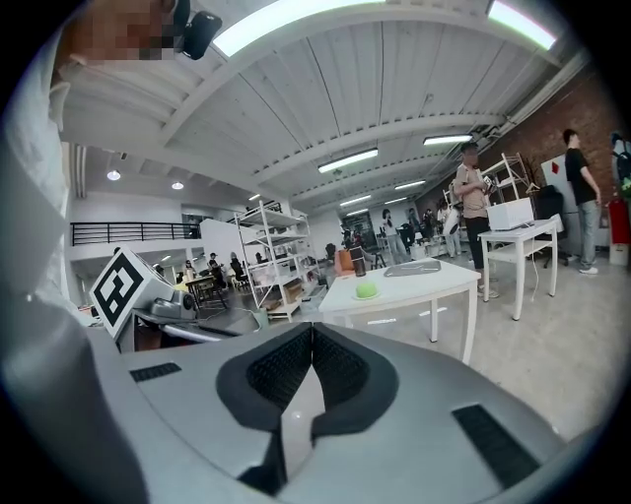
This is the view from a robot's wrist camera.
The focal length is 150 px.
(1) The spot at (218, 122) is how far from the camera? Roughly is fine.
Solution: That's 1.4 metres.
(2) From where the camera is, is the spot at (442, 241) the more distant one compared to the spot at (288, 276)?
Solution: Yep
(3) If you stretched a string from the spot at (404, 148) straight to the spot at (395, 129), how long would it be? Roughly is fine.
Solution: 1.2 metres
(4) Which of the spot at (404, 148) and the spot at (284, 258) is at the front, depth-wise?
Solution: The spot at (284, 258) is in front.
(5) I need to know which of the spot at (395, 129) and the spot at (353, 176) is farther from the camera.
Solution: The spot at (353, 176) is more distant.
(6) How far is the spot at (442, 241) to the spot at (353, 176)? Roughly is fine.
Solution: The distance is about 3.1 metres.
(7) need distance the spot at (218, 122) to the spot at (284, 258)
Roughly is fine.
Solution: Roughly 2.3 metres.
